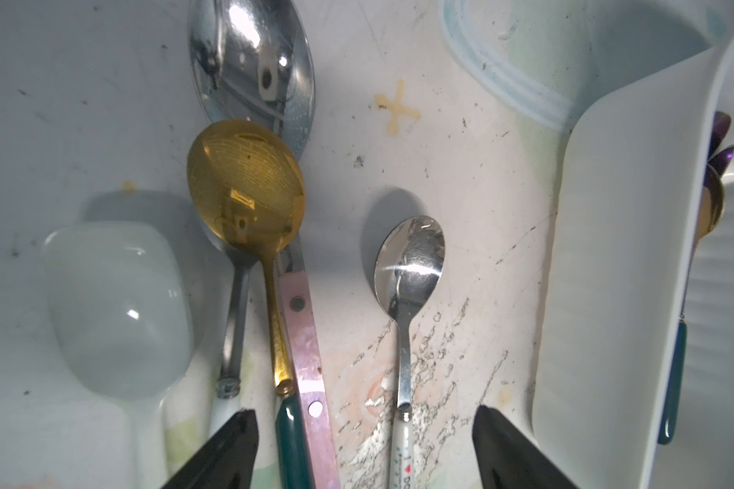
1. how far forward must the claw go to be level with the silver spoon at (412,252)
Around 4.4 cm to go.
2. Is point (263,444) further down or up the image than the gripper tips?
Point (263,444) is further down in the image.
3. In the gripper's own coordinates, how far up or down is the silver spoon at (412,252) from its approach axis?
It's 3.2 cm up.
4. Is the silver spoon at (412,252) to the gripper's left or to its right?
right
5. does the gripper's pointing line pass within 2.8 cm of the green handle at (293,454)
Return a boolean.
false
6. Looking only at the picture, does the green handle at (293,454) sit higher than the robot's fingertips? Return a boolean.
False.
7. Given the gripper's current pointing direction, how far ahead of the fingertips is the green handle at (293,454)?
It's 0.8 cm.
